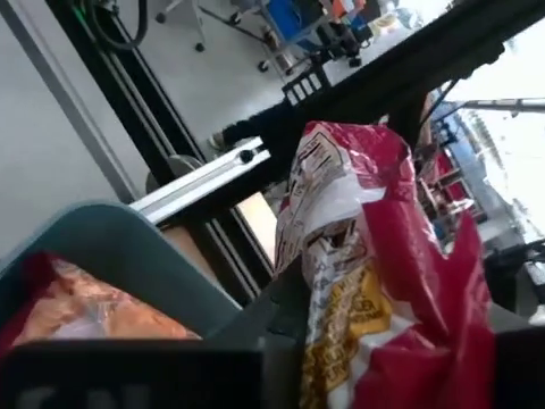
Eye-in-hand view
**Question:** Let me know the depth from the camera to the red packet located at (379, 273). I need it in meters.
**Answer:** 0.067

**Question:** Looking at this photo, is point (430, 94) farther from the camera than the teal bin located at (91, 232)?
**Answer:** Yes.

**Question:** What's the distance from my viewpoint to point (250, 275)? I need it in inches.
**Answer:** 15.0

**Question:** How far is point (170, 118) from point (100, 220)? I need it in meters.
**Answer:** 0.219

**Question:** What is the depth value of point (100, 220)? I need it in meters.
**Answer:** 0.179

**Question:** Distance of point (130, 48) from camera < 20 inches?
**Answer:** Yes.

